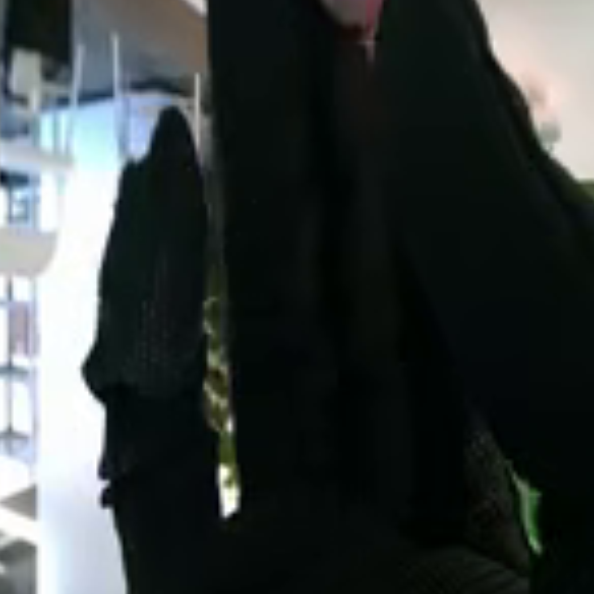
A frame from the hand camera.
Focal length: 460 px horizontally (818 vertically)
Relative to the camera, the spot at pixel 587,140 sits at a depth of 0.2 metres.
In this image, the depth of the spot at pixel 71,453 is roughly 3.0 metres.
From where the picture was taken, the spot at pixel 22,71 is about 1.8 metres away.
